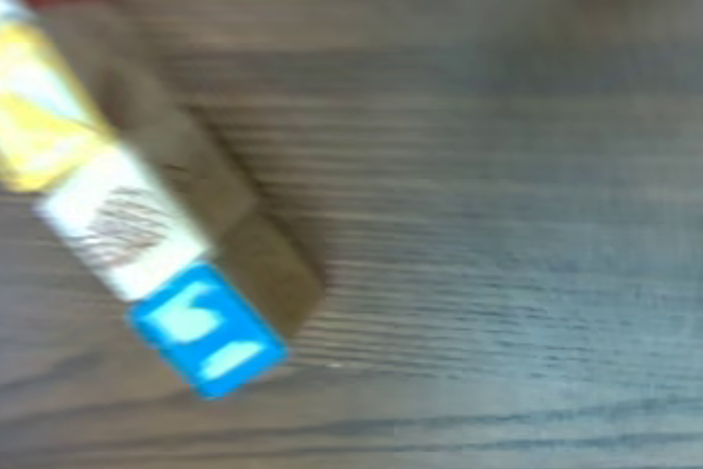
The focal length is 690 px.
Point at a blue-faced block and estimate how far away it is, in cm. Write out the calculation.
Position in the image: (194, 320)
Edges: (165, 287), (247, 379)
Apparent size = √((247 - 165)² + (379 - 287)²) = 123 px
True size ≈ 3.0 cm
Depth = focal length × true size / apparent size = 690 × 3.0 / 123 = 16.8 cm
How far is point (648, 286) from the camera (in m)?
0.169
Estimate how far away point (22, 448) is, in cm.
25.4
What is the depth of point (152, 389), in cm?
22.4
